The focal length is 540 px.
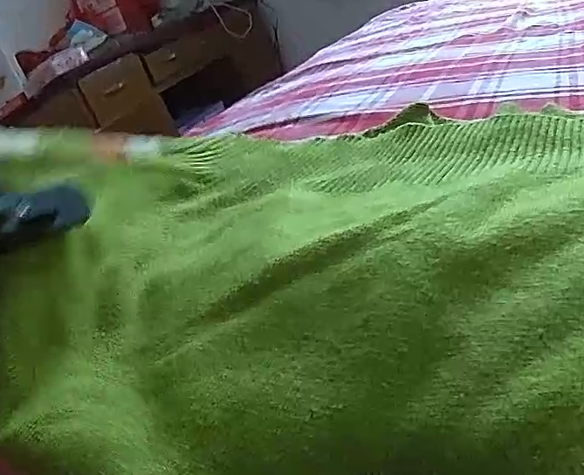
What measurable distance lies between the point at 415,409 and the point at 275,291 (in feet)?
0.249

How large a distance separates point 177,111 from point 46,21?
764mm

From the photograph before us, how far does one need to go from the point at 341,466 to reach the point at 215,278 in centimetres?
10.4

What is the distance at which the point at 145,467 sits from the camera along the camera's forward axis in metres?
0.141

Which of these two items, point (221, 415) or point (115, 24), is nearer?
point (221, 415)

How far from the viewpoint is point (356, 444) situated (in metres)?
0.123

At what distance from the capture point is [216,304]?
0.194 metres

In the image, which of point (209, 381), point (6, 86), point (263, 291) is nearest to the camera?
point (209, 381)

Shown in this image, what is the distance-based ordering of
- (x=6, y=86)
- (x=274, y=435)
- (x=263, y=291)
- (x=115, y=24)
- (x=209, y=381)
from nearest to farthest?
1. (x=274, y=435)
2. (x=209, y=381)
3. (x=263, y=291)
4. (x=6, y=86)
5. (x=115, y=24)

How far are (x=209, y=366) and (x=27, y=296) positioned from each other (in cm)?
8.1

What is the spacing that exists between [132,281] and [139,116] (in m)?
1.609

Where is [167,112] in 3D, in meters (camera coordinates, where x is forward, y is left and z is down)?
(1.809, 0.427, -0.445)

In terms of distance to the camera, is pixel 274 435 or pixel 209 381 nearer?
pixel 274 435

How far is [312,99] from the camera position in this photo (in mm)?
534

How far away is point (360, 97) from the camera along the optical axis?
0.472 meters

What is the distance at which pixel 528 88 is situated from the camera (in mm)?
364

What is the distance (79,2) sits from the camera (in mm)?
2047

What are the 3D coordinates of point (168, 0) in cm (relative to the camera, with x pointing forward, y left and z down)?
(224.1, 55.7, -109.6)

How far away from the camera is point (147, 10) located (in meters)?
2.179

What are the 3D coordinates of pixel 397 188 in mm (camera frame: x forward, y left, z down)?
(245, -48, -23)

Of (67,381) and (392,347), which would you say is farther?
(67,381)

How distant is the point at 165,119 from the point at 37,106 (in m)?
0.442

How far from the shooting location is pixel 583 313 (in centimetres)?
12.2
